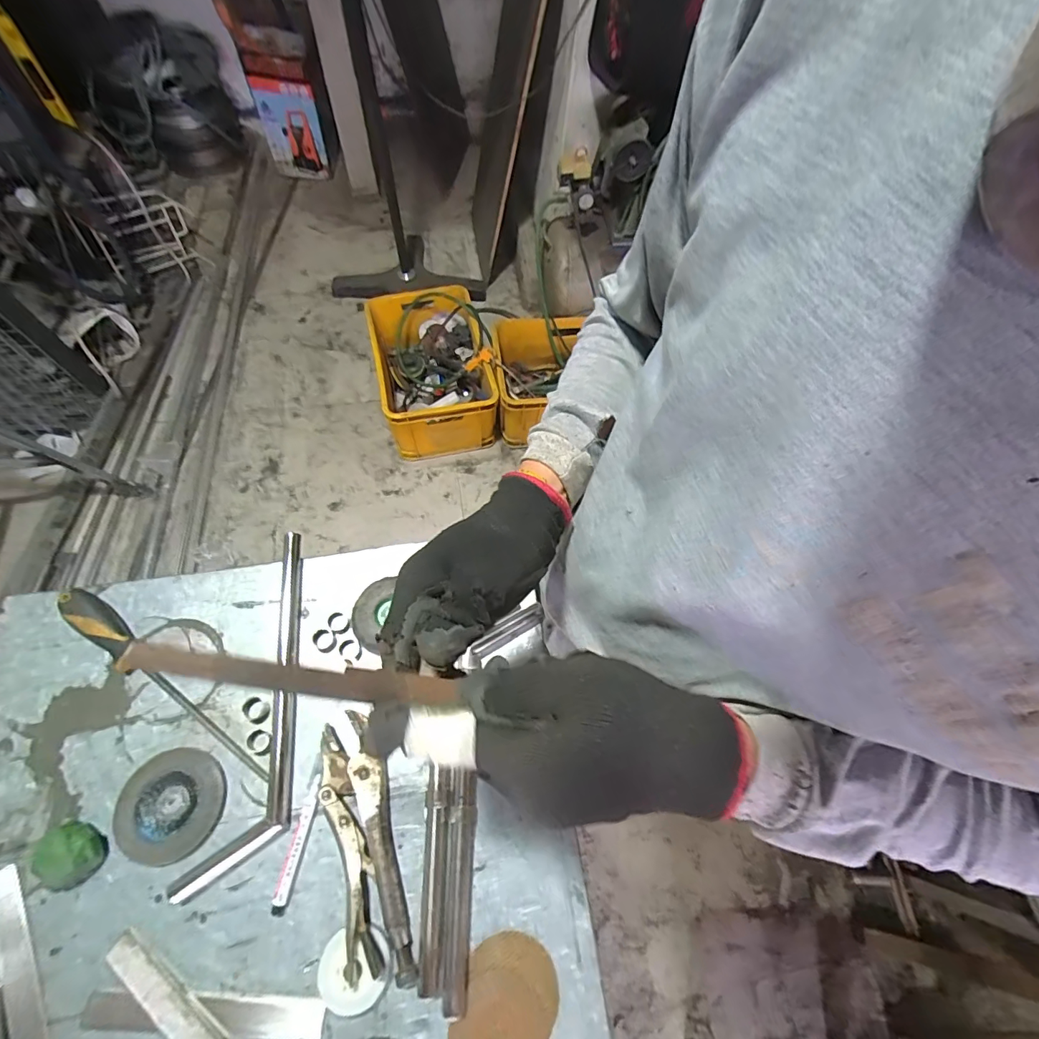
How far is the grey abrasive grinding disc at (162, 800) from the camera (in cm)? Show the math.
Edges: (168, 750), (168, 866)
Real size across the view ≈ 11.2 cm
Size in the image = 866 - 750 = 116 px
Focal length ≈ 460 px
Depth = focal length · real size / size in the image = 460 · 11.2 / 116 = 44.4 cm
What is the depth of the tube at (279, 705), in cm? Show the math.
Edges: (301, 535), (176, 906)
Real size across the view ≈ 41.5 cm
Size in the image = √((301 - 176)² + (906 - 535)²) = 391 px
Depth = focal length · real size / size in the image = 460 · 41.5 / 391 = 48.8 cm
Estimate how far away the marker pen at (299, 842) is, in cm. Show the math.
Edges: (321, 774), (275, 916)
Real size across the view ≈ 14.1 cm
Size in the image = √((321 - 275)² + (916 - 774)²) = 149 px
Depth = focal length · real size / size in the image = 460 · 14.1 / 149 = 43.5 cm
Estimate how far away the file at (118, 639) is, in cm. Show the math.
Edges: (57, 602), (269, 773)
Real size across the view ≈ 28.4 cm
Size in the image = √((269 - 57)² + (773 - 602)²) = 272 px
Depth = focal length · real size / size in the image = 460 · 28.4 / 272 = 48.0 cm
